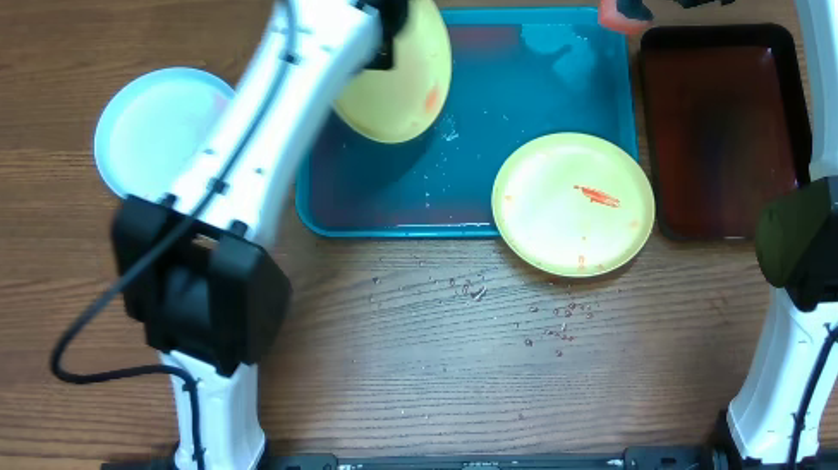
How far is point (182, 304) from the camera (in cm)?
50.1
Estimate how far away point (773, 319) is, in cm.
60.4
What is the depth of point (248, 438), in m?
0.660
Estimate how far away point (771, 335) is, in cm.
61.1
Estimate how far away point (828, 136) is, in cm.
50.5
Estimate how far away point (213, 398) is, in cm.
56.5
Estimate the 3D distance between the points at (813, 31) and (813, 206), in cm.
12.1
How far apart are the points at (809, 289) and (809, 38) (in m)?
0.171
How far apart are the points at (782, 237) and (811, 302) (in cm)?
5.2
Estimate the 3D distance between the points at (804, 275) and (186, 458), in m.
0.496
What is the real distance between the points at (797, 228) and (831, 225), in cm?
3.8
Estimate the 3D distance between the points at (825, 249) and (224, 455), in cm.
47.0
